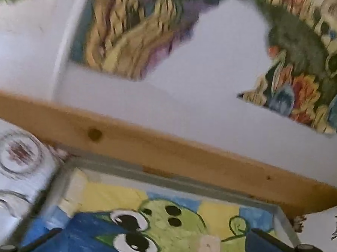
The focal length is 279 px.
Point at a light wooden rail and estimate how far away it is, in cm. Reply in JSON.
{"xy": [155, 143], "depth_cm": 40.1}
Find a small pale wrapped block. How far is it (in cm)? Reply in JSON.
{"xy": [74, 192], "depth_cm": 36.3}
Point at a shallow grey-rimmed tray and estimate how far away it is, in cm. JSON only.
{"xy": [280, 214], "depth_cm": 42.4}
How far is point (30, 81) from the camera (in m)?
0.42
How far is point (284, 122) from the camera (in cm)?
47.1
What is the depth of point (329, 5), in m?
0.40
